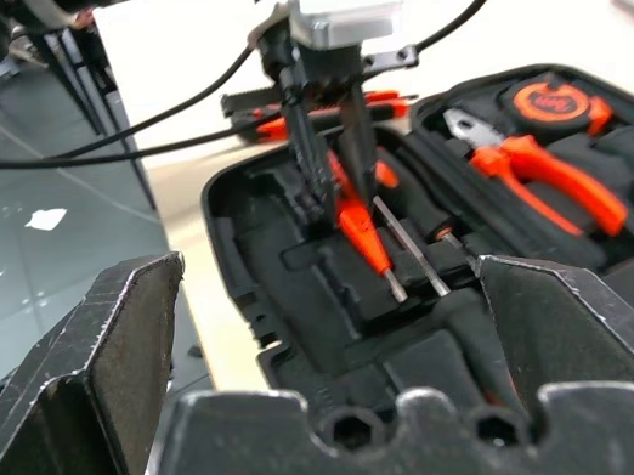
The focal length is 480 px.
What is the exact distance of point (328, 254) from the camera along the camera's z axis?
0.845ft

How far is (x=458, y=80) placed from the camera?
40.2 cm

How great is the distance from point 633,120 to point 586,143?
0.131 feet

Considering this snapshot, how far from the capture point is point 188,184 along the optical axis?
1.128ft

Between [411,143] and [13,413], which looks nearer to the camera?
[13,413]

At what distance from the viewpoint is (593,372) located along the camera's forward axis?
67 millimetres

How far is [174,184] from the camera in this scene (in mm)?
347

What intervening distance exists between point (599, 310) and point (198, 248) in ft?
0.835

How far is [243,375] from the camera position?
23.1cm

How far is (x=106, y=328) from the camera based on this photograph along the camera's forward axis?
2.46 inches

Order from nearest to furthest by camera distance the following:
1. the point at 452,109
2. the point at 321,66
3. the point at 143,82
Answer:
1. the point at 321,66
2. the point at 452,109
3. the point at 143,82

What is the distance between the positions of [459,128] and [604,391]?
29.5 centimetres

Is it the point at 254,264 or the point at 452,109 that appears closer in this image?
the point at 254,264

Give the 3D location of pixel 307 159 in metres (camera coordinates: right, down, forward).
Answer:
(-0.005, -0.043, 0.268)

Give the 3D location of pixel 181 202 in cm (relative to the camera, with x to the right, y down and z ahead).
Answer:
(-9.4, -2.5, 33.1)

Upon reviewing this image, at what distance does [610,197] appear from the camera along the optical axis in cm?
26.4

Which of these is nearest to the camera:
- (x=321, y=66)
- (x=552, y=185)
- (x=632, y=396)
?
(x=632, y=396)

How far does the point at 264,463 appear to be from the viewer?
4.3 cm

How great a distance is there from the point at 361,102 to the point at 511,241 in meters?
0.108

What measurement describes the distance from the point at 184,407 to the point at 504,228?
236 millimetres

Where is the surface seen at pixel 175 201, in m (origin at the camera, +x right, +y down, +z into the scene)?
(-0.098, -0.026, 0.333)

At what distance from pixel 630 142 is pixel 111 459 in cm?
32.8

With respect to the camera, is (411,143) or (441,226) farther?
(411,143)
